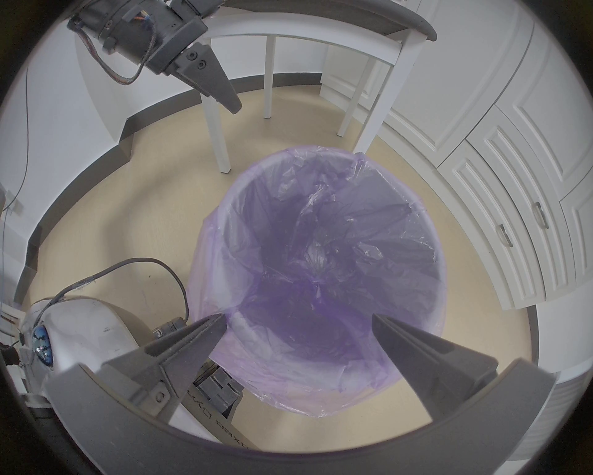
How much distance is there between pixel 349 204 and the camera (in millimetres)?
204

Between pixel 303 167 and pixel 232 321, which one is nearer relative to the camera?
pixel 232 321

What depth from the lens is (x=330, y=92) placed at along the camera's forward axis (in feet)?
2.339

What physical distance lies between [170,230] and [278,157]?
0.363 m

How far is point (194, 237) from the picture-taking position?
34.8 cm

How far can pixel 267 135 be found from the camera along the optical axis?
53.9 cm

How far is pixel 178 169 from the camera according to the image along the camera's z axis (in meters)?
0.426

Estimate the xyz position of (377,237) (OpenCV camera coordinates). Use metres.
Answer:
(0.108, 0.000, 0.198)

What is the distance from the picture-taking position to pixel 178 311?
277 millimetres

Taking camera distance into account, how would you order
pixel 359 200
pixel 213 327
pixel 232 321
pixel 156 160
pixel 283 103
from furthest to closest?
1. pixel 283 103
2. pixel 156 160
3. pixel 359 200
4. pixel 232 321
5. pixel 213 327

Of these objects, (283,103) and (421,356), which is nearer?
(421,356)

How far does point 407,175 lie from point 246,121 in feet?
2.383

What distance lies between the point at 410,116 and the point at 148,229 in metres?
1.009

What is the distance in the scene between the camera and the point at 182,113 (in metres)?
0.578

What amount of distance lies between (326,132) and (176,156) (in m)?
0.597

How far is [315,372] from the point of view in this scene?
0.280 ft

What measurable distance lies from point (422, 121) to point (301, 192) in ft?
2.289

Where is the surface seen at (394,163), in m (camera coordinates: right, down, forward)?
(0.430, -0.325, 0.595)

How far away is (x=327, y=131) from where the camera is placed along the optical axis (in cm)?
60.6

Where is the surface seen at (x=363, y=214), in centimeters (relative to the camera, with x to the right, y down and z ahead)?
(8.9, -3.0, 20.2)

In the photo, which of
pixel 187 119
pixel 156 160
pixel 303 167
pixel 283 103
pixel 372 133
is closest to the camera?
pixel 303 167

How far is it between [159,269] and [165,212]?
0.520ft

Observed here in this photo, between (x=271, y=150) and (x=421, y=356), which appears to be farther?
(x=271, y=150)
